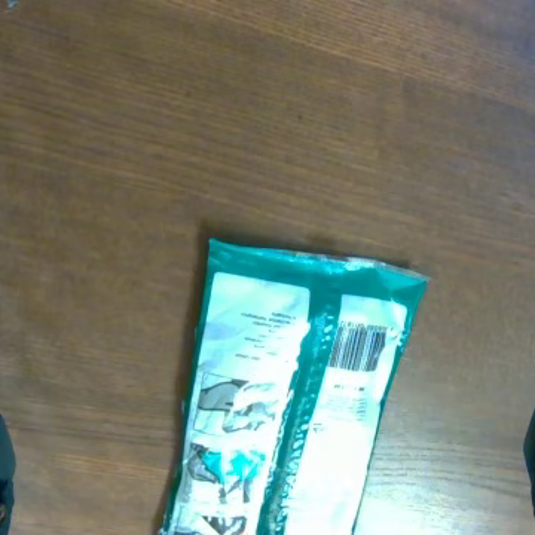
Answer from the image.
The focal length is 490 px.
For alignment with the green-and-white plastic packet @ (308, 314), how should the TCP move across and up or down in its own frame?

right 0.030 m, down 0.083 m

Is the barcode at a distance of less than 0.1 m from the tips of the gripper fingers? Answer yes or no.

no

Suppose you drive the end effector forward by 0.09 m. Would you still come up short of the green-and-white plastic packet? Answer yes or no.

yes

